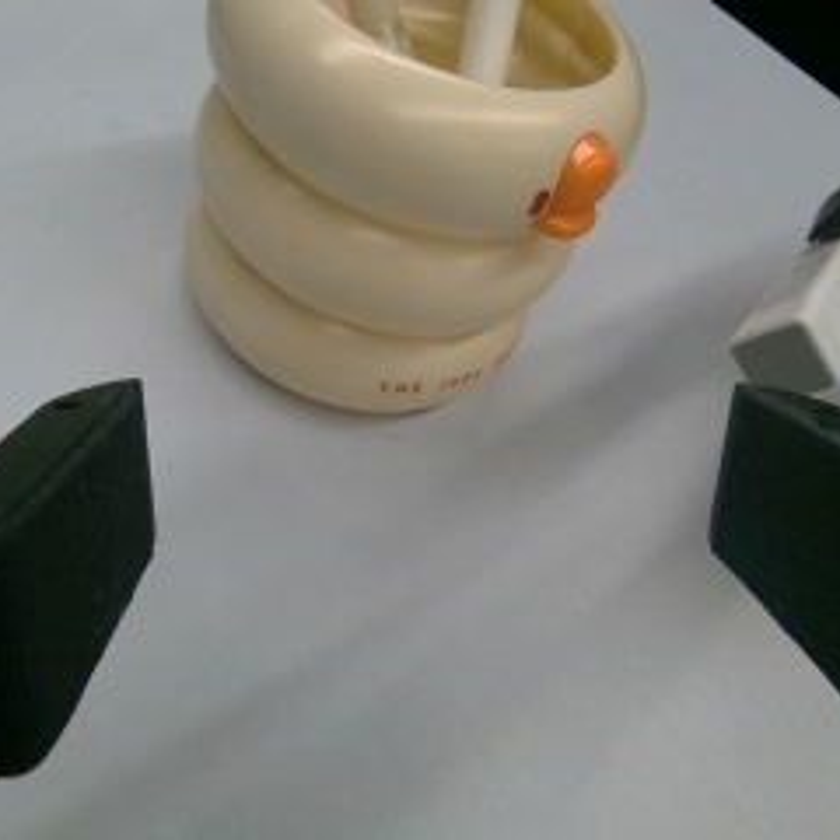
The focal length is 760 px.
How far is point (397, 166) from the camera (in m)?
0.147
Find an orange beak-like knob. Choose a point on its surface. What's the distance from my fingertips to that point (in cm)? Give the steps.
Where the fingertips would meet: pixel (452, 433), depth ~ 11.2 cm
Orange beak-like knob: pixel (561, 211), depth ~ 15.8 cm
Forward = object depth - fingertip depth = 15.8 - 11.2 = 4.6 cm
Right of the fingertips ~ 2.7 cm
Down from the fingertips ~ -4.5 cm
Total distance = sqrt(forward**2 + right**2 + down**2) = sqrt(4.6**2 + 2.7**2 + (-4.5)**2) = 7.0 cm
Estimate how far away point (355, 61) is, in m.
0.142
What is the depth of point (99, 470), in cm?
8.6
